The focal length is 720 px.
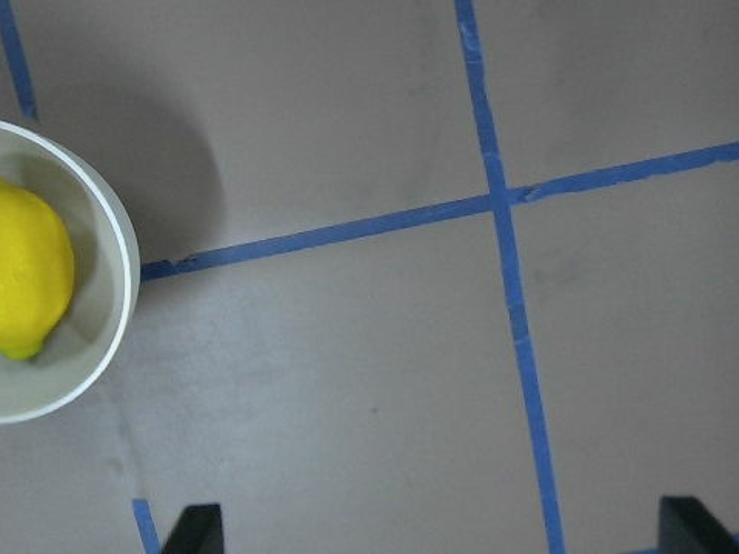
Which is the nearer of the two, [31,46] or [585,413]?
[31,46]

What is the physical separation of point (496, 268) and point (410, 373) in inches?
3.16

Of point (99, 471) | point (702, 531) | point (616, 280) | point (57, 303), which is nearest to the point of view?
point (702, 531)

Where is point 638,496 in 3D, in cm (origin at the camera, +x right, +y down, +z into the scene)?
(16.5, 13.5, 44.1)

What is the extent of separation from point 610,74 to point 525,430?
0.694ft

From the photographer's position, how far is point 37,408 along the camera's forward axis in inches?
14.24

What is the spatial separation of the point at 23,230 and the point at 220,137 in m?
0.111

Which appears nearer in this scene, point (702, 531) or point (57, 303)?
point (702, 531)

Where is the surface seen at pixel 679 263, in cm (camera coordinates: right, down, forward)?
(17.8, -0.8, 40.8)

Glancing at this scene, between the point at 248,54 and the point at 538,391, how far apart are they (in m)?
0.255

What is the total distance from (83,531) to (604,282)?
0.353 metres

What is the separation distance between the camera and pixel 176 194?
0.406 m

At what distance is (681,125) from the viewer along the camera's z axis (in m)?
0.391

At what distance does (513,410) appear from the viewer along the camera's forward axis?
1.411ft

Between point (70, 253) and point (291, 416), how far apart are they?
6.16 inches

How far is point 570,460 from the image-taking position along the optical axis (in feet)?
1.432

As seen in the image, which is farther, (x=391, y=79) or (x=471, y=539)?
(x=471, y=539)

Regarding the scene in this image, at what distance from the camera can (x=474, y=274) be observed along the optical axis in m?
0.412

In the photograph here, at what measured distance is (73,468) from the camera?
0.445 m

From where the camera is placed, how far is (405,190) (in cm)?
40.2

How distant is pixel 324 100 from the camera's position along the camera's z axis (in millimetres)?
392

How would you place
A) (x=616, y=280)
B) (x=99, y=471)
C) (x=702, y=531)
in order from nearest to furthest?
(x=702, y=531) → (x=616, y=280) → (x=99, y=471)

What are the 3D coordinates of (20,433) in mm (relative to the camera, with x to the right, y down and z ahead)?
(-212, 95, 441)
